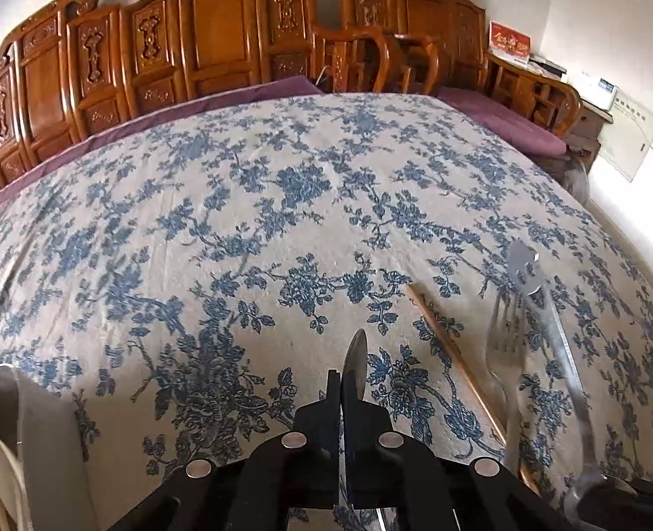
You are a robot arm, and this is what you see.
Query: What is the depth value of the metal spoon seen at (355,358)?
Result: The distance between the lens and the metal spoon seen at (355,358) is 13.7 cm.
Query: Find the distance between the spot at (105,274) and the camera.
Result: The spot at (105,274) sits 19.8 cm from the camera.
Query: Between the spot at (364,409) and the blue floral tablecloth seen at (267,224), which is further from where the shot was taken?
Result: Looking at the blue floral tablecloth seen at (267,224) and the spot at (364,409), the one further back is the blue floral tablecloth seen at (267,224).
